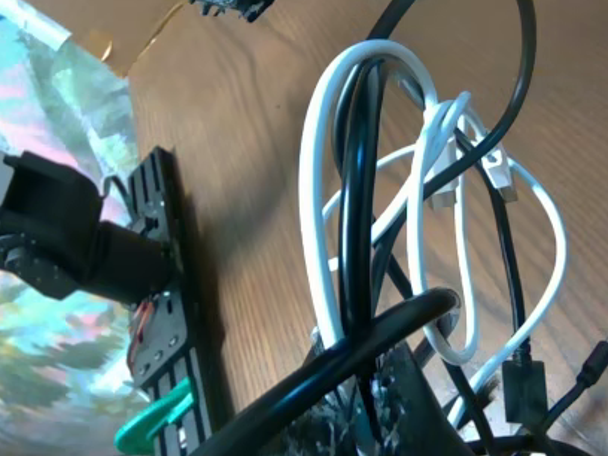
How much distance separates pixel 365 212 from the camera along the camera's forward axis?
0.088 m

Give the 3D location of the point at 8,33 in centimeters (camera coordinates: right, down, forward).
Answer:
(-48.2, -32.0, 82.2)

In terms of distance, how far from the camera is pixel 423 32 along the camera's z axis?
1.253 feet

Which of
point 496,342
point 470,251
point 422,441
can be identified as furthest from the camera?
point 470,251

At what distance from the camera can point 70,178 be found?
39.0cm

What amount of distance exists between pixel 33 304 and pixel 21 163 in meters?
0.916

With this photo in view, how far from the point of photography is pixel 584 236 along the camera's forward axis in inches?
9.28

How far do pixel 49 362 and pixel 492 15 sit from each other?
129.0 centimetres

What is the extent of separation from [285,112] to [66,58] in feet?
1.944

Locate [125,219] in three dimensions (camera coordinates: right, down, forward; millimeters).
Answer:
(-195, -10, 554)

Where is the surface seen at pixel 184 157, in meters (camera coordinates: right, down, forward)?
(-0.140, -0.084, 0.584)

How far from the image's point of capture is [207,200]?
1.654 feet

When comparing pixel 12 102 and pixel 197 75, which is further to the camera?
pixel 12 102

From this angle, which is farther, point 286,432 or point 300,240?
point 300,240

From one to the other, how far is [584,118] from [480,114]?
68 millimetres

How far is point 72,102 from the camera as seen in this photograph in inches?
36.02

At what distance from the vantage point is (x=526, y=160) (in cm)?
27.5

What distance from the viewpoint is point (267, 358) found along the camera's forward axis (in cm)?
35.7

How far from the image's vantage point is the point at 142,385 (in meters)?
0.397

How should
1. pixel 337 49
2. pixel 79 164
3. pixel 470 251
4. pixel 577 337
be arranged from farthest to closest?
pixel 79 164 → pixel 337 49 → pixel 470 251 → pixel 577 337

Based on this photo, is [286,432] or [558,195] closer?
[286,432]

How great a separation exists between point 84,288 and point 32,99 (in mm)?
633

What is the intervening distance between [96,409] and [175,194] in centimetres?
111.9
